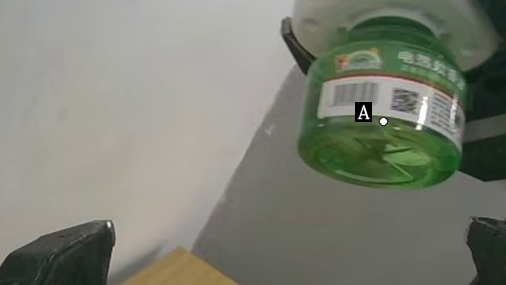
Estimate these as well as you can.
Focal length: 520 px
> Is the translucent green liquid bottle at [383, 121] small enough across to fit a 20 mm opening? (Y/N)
N.
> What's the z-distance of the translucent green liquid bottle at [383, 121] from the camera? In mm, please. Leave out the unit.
117
